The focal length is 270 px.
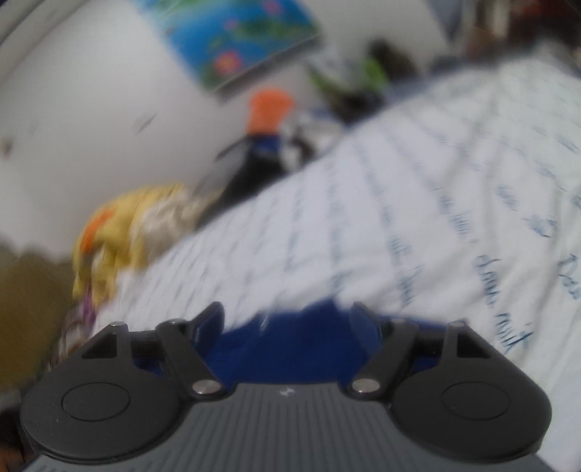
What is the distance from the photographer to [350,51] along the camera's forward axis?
204.7cm

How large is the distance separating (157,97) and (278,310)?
2.176 meters

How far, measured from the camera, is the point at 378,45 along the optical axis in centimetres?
194.8

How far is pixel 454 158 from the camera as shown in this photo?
0.285 metres

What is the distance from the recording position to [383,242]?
260mm

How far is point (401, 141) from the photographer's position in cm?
41.3

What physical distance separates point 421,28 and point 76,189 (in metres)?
3.177

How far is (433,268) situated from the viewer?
19.7 cm

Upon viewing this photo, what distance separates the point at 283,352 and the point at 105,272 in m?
0.857

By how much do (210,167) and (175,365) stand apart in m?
2.204

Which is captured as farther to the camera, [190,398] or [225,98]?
[225,98]

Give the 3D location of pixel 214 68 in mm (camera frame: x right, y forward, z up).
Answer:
(-593, 1800, 1406)

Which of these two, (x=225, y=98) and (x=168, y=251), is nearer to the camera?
(x=168, y=251)

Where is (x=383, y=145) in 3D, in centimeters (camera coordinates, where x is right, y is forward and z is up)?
(17.0, 44.1, 17.4)

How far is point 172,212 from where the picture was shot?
30.59 inches

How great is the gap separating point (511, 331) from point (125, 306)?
0.718 metres

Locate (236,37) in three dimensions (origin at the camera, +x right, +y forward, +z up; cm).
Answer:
(-42.2, 174.7, 170.7)

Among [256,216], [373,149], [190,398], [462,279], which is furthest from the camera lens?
[256,216]

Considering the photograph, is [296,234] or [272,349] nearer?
[272,349]

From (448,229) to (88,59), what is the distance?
265.7cm

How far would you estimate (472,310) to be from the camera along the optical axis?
0.150 meters

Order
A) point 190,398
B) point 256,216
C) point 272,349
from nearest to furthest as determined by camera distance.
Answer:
point 190,398, point 272,349, point 256,216

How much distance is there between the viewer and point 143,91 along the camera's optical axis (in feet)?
5.543
